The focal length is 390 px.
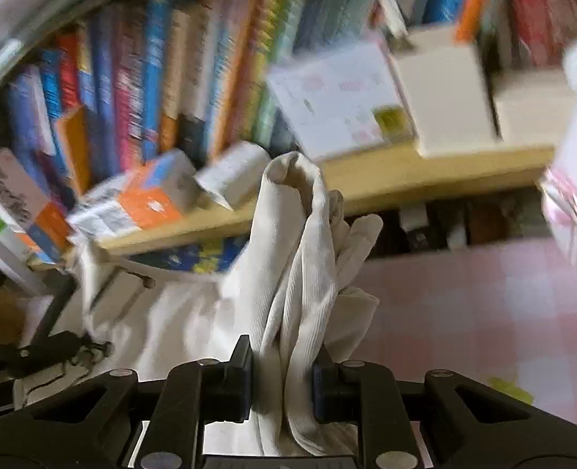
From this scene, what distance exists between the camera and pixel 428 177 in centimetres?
23.8

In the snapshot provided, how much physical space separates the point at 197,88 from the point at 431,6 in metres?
0.20

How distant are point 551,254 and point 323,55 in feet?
0.61

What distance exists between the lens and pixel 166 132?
348 millimetres

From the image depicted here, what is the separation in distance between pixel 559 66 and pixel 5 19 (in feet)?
1.20

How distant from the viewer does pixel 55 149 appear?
0.39 m

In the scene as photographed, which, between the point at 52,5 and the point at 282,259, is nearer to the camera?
the point at 282,259

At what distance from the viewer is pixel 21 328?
437mm

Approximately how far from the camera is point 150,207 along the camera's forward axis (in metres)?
0.34

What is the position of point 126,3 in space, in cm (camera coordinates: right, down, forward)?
(-12.2, -17.8, 25.1)

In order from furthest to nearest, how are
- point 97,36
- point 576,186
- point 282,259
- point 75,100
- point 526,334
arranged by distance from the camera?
point 75,100, point 97,36, point 526,334, point 576,186, point 282,259

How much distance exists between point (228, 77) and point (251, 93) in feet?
0.07

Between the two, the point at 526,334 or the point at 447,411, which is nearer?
the point at 447,411

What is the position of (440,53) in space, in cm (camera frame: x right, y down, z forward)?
(8.5, -10.2, 19.7)

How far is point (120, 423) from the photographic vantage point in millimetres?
69

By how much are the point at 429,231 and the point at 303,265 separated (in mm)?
162

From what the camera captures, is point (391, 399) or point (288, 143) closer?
point (391, 399)

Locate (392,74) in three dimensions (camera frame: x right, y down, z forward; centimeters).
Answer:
(6.7, -10.3, 23.7)

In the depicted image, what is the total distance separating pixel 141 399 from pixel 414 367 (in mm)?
157

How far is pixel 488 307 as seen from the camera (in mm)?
199

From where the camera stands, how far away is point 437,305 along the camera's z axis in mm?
217

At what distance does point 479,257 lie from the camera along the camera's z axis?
0.737ft

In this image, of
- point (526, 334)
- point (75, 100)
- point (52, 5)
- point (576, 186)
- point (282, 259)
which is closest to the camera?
point (282, 259)
